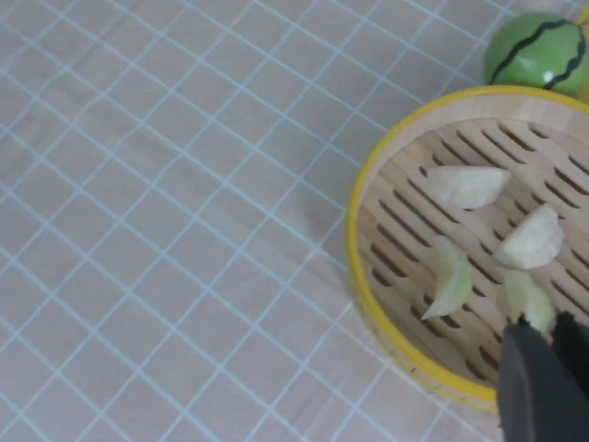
Estimate the distance from the camera to the surface at (x=322, y=197). I need it in inches.
About 17.9 inches
Please tell me the depth of the surface at (x=227, y=26) as seen from the camera. I need it in inches.
About 20.5 inches
depth of the surface at (x=294, y=34) relative to the surface at (x=70, y=386), how much more
I need it in inches.
About 2.8 inches
